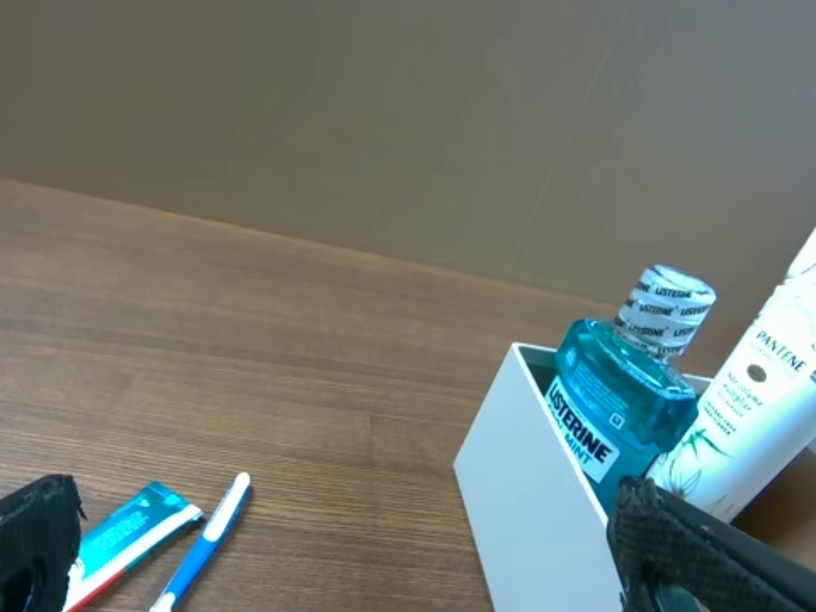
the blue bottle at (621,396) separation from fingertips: 20 centimetres
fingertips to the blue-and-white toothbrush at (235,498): 21 centimetres
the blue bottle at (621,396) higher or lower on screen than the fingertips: higher
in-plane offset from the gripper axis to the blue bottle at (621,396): right by 13 centimetres / down by 8 centimetres
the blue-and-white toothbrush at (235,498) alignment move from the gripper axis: left by 6 centimetres / down by 14 centimetres
